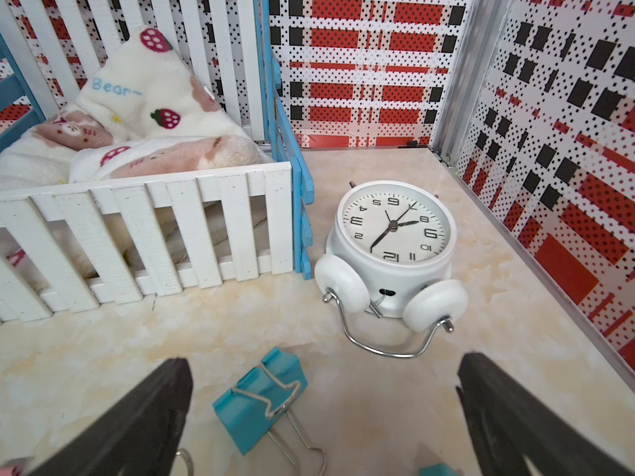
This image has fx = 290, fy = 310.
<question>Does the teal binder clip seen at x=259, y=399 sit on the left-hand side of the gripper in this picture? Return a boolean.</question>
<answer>true</answer>
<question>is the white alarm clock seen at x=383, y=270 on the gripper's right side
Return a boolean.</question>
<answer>true</answer>
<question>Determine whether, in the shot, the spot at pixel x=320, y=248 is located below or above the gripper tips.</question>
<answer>The spot at pixel x=320, y=248 appears above the gripper tips in the shot.</answer>
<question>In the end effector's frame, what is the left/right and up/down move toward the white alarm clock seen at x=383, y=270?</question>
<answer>You'd move 4.5 cm to the right and 4.3 cm down.</answer>
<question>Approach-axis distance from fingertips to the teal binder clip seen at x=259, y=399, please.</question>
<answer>About 4.1 cm, forward only.</answer>
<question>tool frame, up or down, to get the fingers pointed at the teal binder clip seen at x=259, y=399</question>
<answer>For pointing at the teal binder clip seen at x=259, y=399, the required vertical shift in gripper coordinates is down.</answer>
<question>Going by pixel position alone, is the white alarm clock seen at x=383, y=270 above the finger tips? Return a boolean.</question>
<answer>True.</answer>
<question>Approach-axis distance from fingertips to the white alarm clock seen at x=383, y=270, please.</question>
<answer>11.2 cm or so.</answer>
